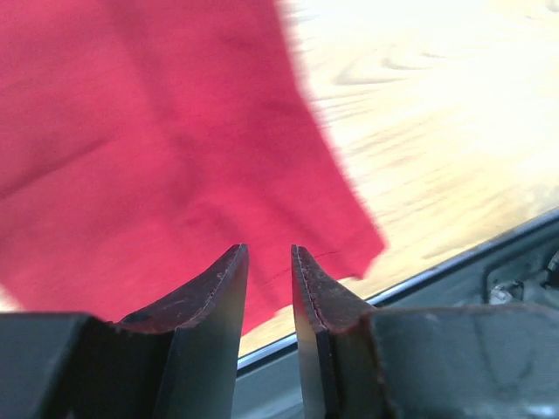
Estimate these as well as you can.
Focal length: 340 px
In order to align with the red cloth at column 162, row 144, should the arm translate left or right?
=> Left for the red cloth at column 162, row 144.
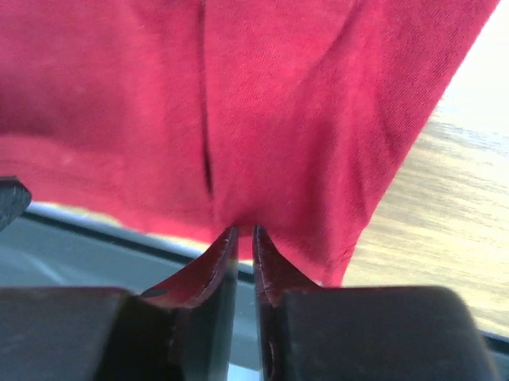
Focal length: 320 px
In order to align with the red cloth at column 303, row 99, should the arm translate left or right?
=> Right for the red cloth at column 303, row 99.
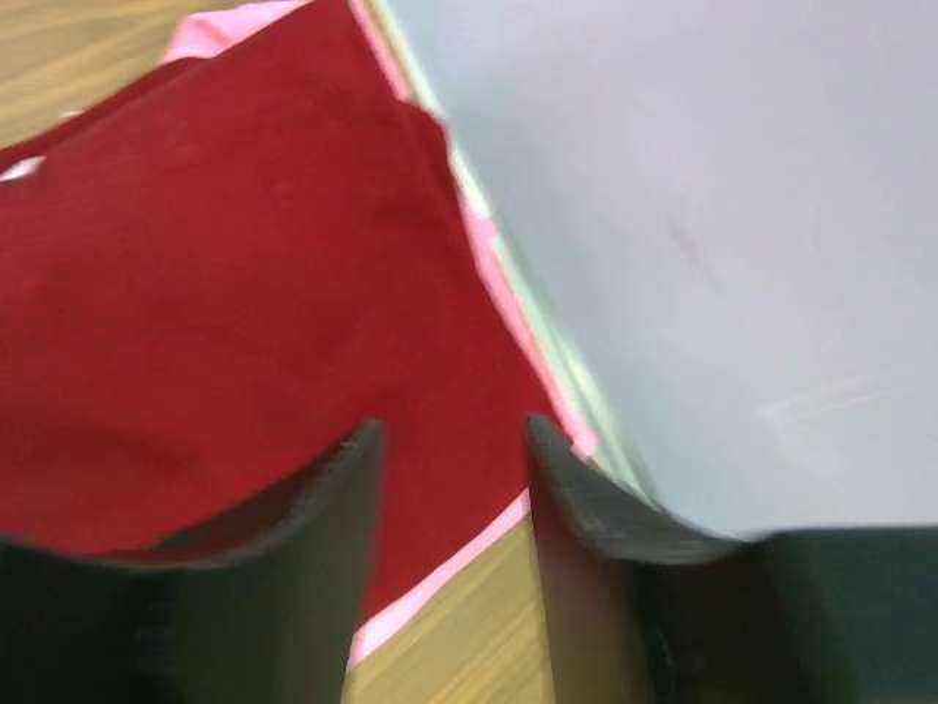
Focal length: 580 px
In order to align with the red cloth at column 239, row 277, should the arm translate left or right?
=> Left for the red cloth at column 239, row 277.
